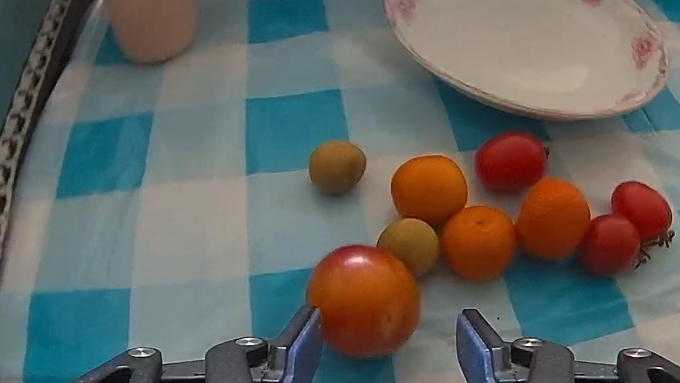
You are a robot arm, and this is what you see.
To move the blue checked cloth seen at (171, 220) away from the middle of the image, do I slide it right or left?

left

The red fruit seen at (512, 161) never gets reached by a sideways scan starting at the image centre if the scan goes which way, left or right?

left

